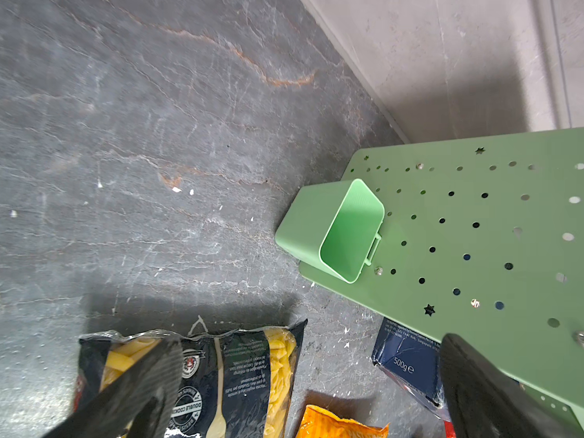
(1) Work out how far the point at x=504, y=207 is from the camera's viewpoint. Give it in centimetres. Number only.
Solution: 21.4
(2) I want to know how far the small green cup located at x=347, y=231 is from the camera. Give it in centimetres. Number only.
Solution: 31.4
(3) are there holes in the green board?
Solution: yes, the green board has rows of holes in it.
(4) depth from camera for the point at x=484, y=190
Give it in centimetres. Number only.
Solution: 23.2
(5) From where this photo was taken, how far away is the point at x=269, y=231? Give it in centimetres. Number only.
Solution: 33.2
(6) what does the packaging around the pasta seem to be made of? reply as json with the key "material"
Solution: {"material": "plastic"}
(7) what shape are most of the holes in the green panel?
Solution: most of them are round.
